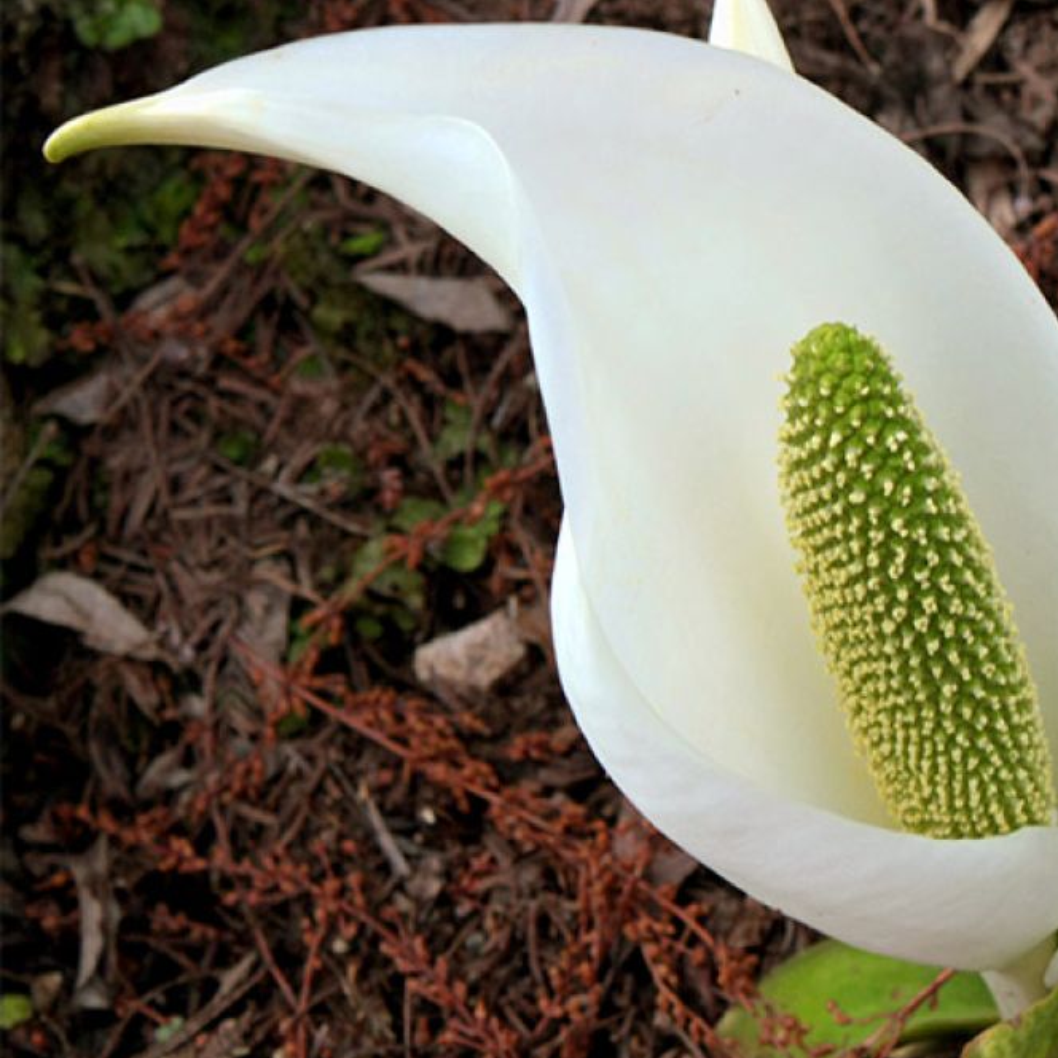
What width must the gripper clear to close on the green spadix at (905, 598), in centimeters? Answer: About 2.3 cm, judging by the image.
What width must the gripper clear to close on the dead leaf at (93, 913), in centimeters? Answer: About 0.7 cm, judging by the image.
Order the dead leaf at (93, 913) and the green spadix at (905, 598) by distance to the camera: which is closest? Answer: The nearer one is the green spadix.
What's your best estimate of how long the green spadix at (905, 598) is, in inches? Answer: 2.6 in, roughly.
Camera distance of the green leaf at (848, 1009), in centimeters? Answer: Roughly 40.0 cm.
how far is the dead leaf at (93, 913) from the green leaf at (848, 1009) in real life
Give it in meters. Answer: approx 0.142 m
